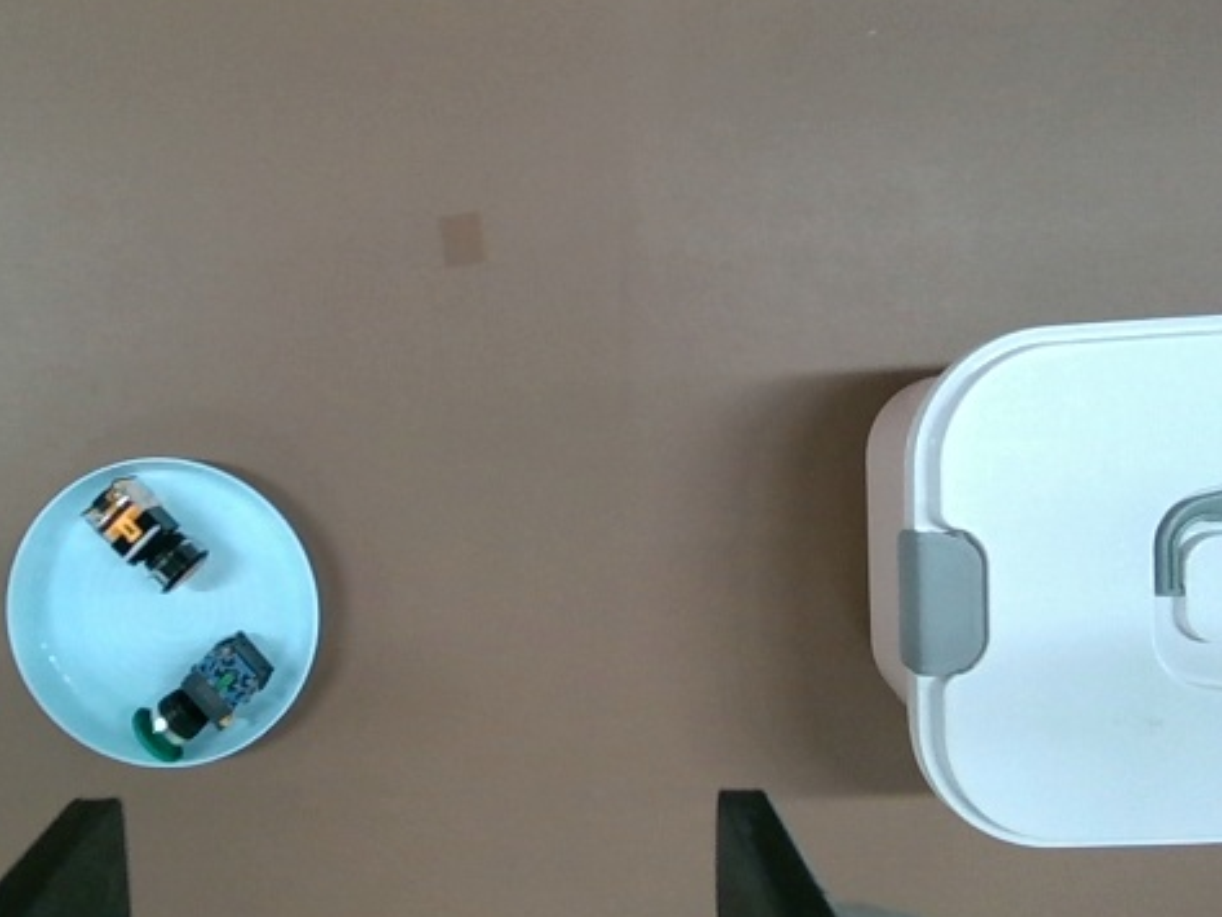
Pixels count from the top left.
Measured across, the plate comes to 189 mm.
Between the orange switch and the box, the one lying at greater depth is the orange switch.
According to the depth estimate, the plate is 611 mm from the camera.
